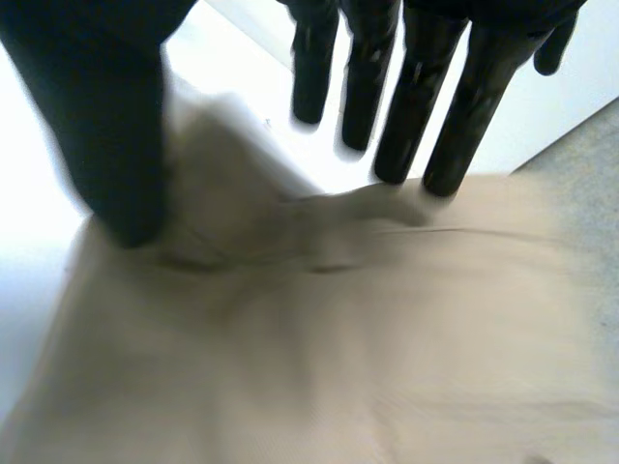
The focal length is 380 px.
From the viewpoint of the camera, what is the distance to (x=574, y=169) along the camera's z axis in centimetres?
73.1

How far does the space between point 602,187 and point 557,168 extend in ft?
0.317

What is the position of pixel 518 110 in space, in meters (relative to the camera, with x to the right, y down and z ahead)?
(0.423, -0.235, 0.751)

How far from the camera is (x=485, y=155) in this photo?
80.6 centimetres

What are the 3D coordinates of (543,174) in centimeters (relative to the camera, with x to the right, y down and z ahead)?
(49.0, -11.3, 78.2)

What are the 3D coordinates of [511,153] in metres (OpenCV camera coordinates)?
(0.434, -0.160, 0.802)

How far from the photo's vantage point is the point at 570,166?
2.429ft

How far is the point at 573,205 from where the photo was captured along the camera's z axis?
2.300ft

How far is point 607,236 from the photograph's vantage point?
2.083 ft

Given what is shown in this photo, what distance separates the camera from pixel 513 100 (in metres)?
0.738

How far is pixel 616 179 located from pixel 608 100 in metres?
0.171

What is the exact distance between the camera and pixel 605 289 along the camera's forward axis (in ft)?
1.980

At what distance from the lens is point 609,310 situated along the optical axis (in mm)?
587

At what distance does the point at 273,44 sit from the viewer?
2.688 ft
